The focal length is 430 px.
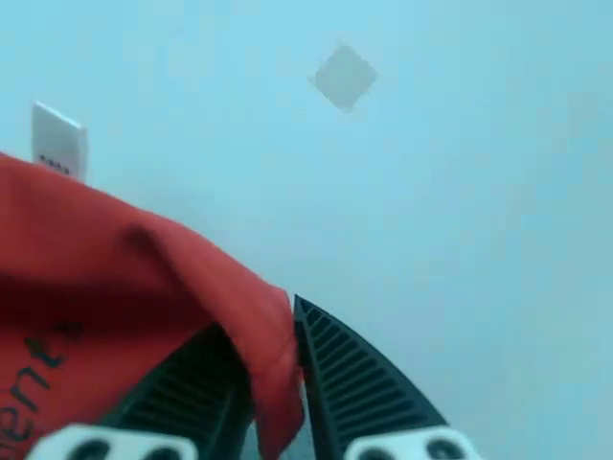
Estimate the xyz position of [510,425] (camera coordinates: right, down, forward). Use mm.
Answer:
(302, 303, 674)

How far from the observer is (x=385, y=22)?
49.7 cm

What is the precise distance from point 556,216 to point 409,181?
0.660ft

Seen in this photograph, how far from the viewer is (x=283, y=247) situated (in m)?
0.623

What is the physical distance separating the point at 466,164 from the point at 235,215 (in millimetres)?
318

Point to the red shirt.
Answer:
[116,278]

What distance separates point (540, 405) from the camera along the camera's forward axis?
0.665 metres

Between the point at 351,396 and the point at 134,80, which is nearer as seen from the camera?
the point at 351,396

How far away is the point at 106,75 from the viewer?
1.723 ft

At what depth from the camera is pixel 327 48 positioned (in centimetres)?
51.2

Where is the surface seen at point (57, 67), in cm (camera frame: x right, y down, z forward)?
(-31.2, -19.7, 52.2)

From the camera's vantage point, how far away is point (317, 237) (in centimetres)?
61.2

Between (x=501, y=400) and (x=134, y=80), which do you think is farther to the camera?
(x=501, y=400)

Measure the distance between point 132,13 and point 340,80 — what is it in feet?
0.828

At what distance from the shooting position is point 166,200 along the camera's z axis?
0.599 meters

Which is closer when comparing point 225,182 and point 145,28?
point 145,28

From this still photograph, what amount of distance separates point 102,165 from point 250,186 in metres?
0.196

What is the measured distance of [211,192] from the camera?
59.2 cm
